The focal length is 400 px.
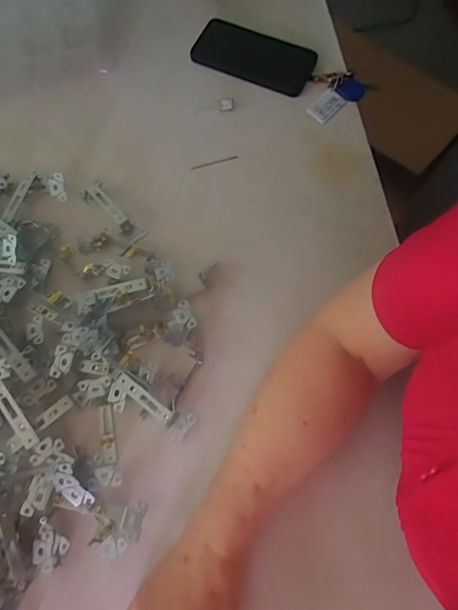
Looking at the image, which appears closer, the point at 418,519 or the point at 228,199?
the point at 418,519

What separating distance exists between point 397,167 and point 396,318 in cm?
65.1

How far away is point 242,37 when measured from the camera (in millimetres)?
567

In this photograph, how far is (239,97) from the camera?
55.5 cm

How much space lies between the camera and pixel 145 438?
0.41 m

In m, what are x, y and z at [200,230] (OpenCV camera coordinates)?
(-0.036, -0.095, 0.508)

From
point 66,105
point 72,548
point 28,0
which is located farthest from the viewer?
point 66,105

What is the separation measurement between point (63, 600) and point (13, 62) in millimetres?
606

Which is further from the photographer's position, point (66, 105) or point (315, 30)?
point (315, 30)

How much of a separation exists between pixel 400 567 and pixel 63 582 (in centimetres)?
32.3

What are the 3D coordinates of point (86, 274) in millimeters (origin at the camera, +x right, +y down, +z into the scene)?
(-163, -35, 455)

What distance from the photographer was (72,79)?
0.53m

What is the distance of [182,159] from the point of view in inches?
19.91

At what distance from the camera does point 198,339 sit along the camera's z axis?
1.416 feet

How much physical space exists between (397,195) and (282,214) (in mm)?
458

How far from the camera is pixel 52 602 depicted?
0.37 meters

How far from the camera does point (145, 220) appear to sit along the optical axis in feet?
1.61

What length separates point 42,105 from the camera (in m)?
0.52

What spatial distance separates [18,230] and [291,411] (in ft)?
1.24

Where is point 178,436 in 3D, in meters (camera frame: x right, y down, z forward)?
(-0.051, 0.134, 0.404)

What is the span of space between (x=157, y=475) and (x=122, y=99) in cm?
49.4

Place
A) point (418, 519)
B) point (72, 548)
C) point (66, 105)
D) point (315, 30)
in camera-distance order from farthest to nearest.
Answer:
1. point (315, 30)
2. point (66, 105)
3. point (72, 548)
4. point (418, 519)
